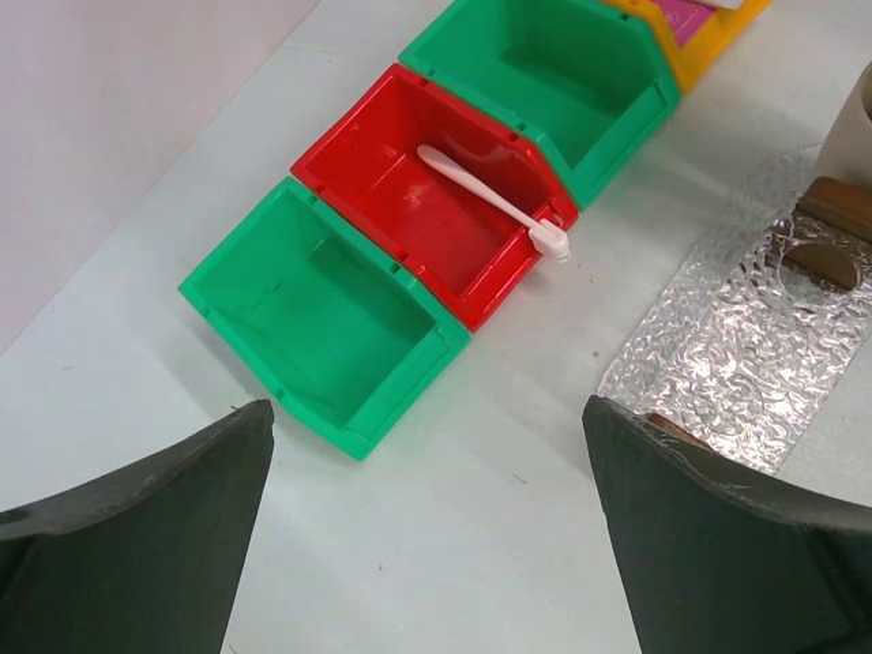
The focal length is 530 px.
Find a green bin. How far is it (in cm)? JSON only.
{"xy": [327, 320], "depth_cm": 44.7}
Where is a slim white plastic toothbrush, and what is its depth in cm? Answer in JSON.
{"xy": [511, 210], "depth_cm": 38.5}
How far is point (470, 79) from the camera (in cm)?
47.5
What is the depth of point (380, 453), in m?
0.404
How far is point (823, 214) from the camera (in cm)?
30.4
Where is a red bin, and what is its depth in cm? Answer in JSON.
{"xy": [382, 205], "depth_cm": 46.4}
